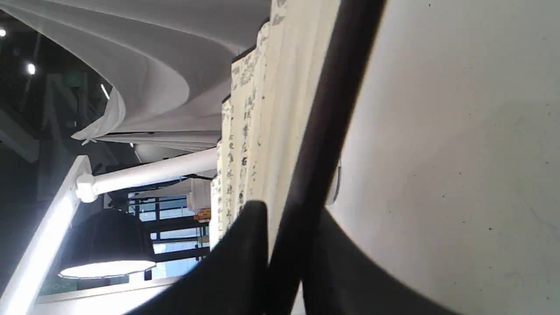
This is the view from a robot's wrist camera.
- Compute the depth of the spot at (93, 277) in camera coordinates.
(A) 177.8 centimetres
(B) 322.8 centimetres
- B
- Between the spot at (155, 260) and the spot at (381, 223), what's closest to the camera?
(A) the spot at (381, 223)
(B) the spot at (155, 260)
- A
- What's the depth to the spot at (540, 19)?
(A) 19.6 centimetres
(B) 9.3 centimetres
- A
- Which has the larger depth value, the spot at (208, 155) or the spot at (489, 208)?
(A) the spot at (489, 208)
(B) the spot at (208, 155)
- B
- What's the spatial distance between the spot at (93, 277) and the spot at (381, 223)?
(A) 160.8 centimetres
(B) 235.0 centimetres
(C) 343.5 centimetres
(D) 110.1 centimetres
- C
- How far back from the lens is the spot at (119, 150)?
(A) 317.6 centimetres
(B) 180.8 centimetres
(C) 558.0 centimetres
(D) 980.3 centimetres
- C
